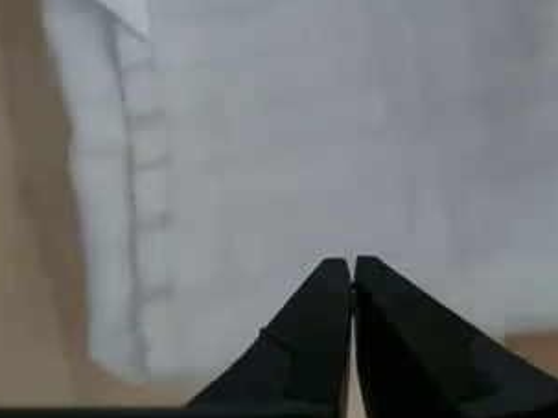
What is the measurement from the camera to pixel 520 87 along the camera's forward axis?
0.225m

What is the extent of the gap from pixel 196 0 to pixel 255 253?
0.353ft

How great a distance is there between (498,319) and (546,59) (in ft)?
0.334

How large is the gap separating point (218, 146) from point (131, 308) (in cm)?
7.8

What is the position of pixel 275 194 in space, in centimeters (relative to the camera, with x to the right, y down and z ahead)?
(-0.1, -0.6, 24.4)

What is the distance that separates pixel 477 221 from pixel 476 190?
12 mm

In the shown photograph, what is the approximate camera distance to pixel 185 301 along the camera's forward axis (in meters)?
0.252

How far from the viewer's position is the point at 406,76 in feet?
0.763

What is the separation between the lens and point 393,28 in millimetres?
232

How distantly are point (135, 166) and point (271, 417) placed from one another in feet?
0.752

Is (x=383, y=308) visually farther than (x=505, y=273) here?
No

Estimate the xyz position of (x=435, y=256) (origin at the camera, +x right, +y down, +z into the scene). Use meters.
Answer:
(0.062, 0.019, 0.233)

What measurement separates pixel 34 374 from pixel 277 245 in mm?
123

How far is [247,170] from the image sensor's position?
0.245 m

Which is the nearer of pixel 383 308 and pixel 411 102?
pixel 383 308

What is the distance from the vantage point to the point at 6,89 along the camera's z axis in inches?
10.34

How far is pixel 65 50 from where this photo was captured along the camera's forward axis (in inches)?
10.12

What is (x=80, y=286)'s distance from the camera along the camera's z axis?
0.260 meters

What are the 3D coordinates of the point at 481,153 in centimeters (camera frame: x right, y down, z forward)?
(7.9, -2.2, 22.8)

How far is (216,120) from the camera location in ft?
0.809

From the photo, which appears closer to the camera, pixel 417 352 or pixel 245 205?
pixel 417 352
